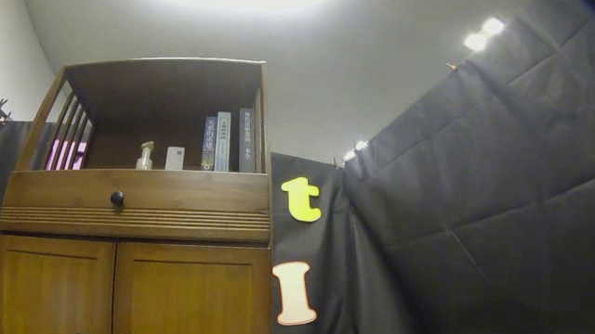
1. How much further from the camera does pixel [309, 97] appear to be than pixel [108, 215]?
[A] 1.7m
[B] 3.5m
A
2. Which one is closer up, pixel [218, 258] or pixel [276, 211]?
[A] pixel [218, 258]
[B] pixel [276, 211]
A
3. Let me know the depth of pixel [368, 180].
[A] 0.8m
[B] 1.4m
[C] 0.5m
B
4. What is the distance between the camera and pixel [300, 234]?
[A] 1.4m
[B] 1.0m
[C] 2.9m
[D] 2.0m
A
5. How far into the scene is pixel [258, 187], counting from the camera?
[A] 0.3m
[B] 0.6m
B
